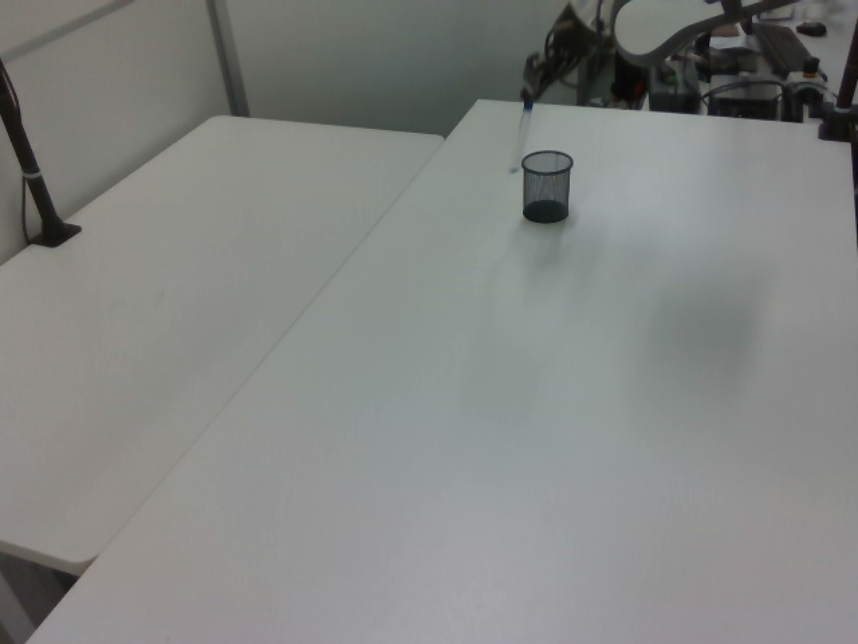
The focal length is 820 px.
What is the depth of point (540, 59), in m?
1.208
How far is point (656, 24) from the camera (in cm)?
98.9
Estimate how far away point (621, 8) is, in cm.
101.1
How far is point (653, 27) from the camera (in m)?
0.992
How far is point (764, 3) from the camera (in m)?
0.923
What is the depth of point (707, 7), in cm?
95.4
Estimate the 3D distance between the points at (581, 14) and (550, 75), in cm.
12.3
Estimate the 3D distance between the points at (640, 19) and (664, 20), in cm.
2.9
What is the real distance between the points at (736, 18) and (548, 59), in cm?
32.2
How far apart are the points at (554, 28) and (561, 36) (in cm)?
2.1
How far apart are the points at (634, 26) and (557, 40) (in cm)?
20.6
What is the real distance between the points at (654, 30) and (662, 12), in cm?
2.1
